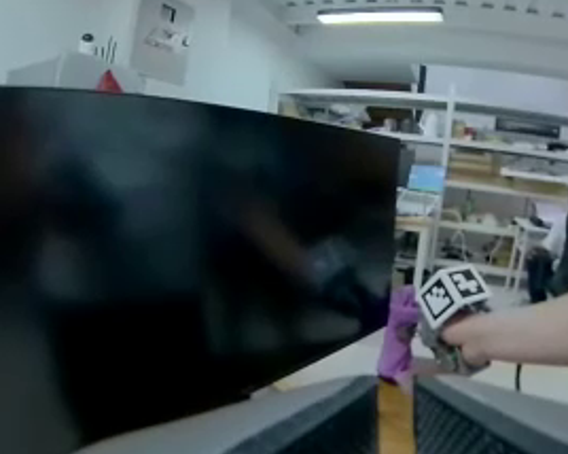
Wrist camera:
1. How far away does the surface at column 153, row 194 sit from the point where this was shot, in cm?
Roughly 30.7 centimeters.
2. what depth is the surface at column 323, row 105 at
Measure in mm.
Roughly 3554 millimeters.
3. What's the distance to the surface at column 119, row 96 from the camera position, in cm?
Roughly 27.7 centimeters.
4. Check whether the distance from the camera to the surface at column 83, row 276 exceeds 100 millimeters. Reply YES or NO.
YES.
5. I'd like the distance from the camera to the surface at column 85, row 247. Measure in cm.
Roughly 27.7 centimeters.
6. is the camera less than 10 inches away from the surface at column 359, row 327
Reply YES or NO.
NO.
